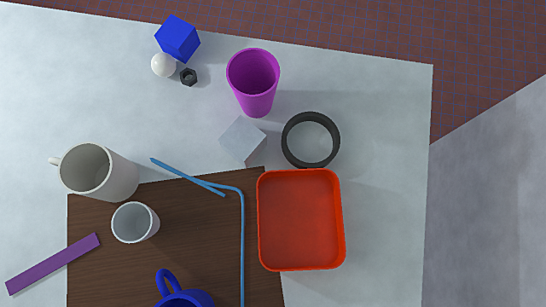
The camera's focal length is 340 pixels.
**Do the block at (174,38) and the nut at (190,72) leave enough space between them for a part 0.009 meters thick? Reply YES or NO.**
YES

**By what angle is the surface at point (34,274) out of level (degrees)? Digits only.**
0

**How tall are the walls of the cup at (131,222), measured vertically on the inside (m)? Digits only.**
0.056

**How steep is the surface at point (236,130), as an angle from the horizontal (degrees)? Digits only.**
0

